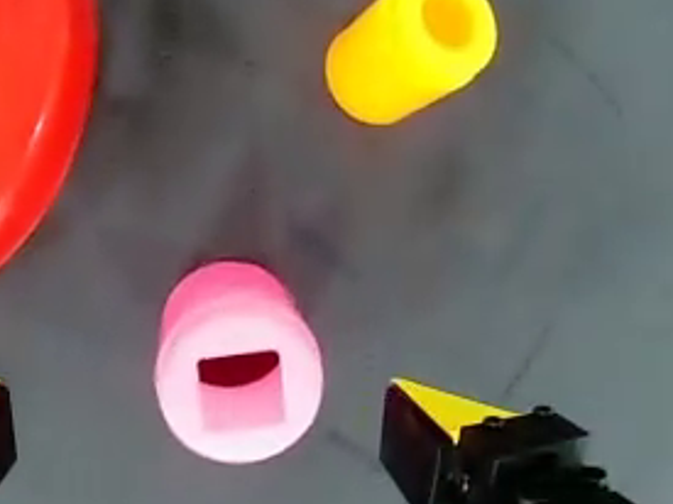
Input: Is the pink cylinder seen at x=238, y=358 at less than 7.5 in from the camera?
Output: Yes.
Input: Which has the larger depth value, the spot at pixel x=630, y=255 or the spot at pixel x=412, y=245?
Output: The spot at pixel x=630, y=255.
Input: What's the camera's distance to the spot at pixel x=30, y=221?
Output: Approximately 5.0 in.
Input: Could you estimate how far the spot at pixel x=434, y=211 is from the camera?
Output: Approximately 6.6 in.
